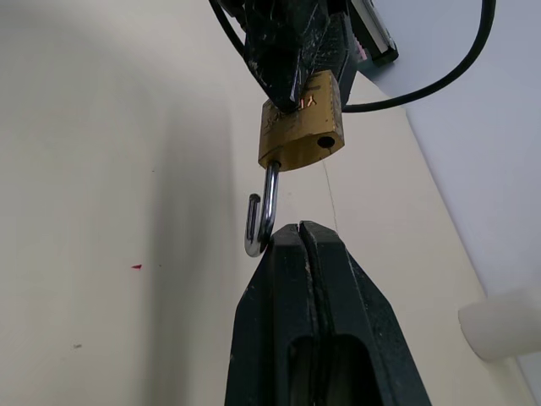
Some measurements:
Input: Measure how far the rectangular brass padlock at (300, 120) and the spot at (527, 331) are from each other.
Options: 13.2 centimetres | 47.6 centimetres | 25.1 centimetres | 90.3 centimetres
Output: 47.6 centimetres
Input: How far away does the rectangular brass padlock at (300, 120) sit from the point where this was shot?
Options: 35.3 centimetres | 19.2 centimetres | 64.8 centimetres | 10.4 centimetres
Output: 10.4 centimetres
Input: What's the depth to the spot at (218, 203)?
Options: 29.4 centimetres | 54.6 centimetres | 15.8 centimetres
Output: 29.4 centimetres
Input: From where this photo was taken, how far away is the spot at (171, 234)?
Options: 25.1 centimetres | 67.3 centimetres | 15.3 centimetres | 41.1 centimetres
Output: 25.1 centimetres
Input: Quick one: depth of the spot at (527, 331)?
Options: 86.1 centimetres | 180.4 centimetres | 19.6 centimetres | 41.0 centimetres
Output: 41.0 centimetres
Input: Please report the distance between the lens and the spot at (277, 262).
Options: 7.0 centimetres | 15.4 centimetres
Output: 7.0 centimetres
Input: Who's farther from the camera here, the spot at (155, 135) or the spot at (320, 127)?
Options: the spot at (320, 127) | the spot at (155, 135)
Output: the spot at (155, 135)
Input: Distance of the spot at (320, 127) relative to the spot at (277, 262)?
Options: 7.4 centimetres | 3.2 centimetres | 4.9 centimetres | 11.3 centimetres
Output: 4.9 centimetres
